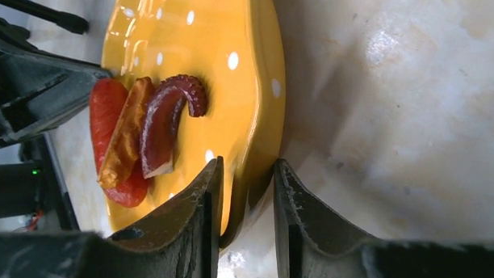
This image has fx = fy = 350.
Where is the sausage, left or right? left
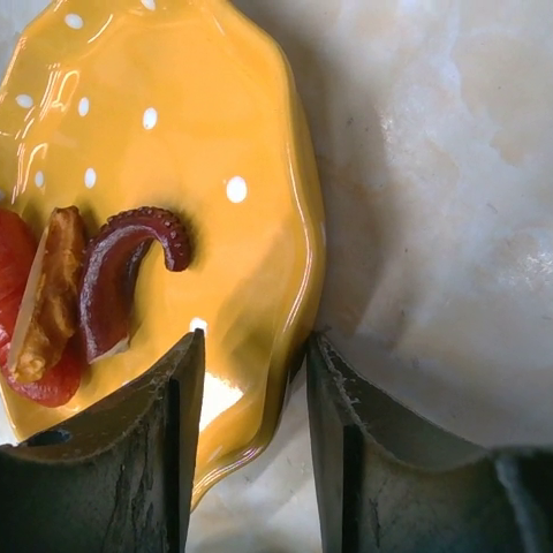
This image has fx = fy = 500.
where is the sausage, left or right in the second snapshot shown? left
